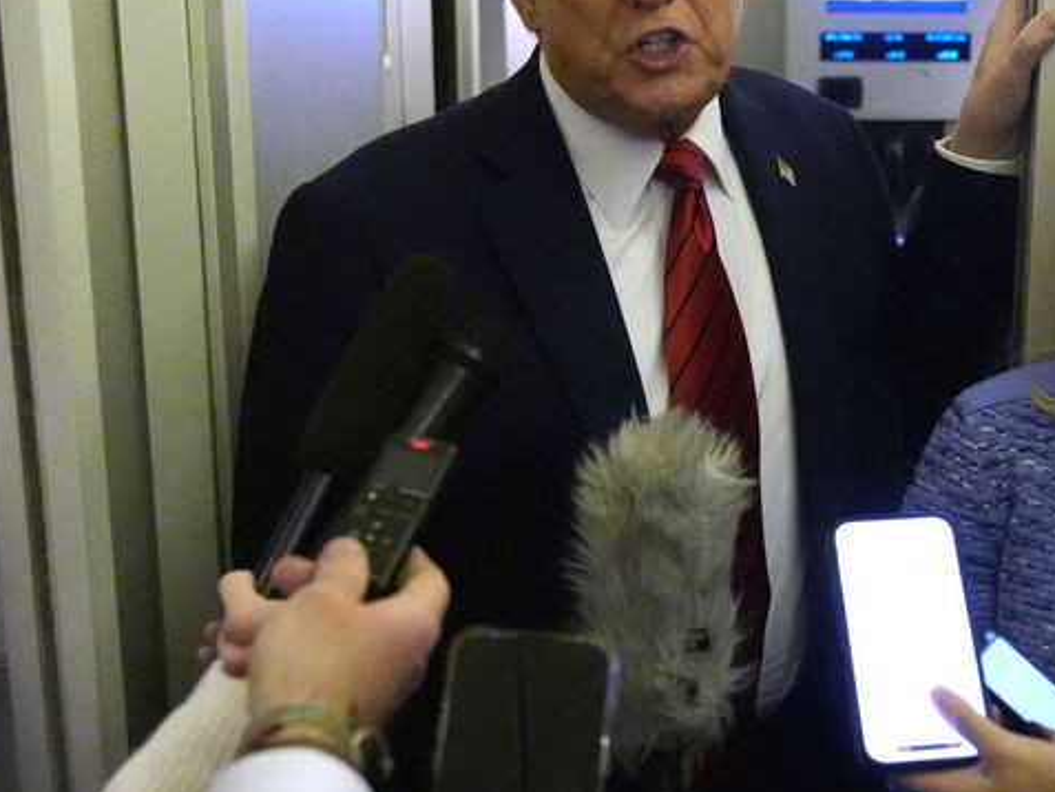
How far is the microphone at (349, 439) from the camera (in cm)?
103.0
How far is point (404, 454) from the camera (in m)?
0.961
